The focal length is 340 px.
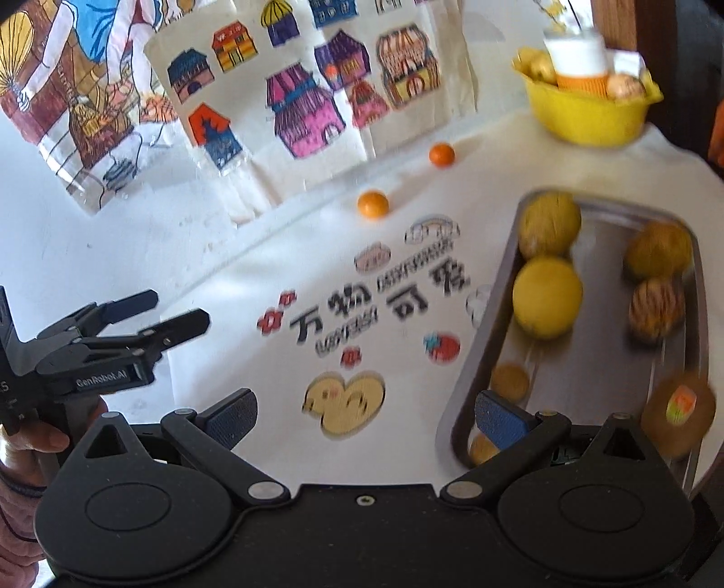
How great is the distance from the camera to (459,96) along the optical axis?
389mm

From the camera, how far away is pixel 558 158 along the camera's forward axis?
35.1 centimetres

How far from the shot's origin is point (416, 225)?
0.36 m

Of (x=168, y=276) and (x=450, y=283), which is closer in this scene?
(x=450, y=283)

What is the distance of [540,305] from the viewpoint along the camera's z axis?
22.3cm

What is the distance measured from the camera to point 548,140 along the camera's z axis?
14.68 inches

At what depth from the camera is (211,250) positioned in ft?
1.36

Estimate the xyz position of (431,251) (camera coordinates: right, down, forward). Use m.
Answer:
(0.067, -0.061, 0.337)

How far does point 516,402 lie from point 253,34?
1.356 feet

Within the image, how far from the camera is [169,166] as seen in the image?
31.1 centimetres

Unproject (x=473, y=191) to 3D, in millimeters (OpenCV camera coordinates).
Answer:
(126, -140, 365)

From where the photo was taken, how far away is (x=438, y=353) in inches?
10.90

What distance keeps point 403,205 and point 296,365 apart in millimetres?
221

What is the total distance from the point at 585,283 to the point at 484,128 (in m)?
0.30

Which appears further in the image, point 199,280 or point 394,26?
point 199,280

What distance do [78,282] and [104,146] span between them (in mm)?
193

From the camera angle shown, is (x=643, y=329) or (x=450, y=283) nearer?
(x=643, y=329)
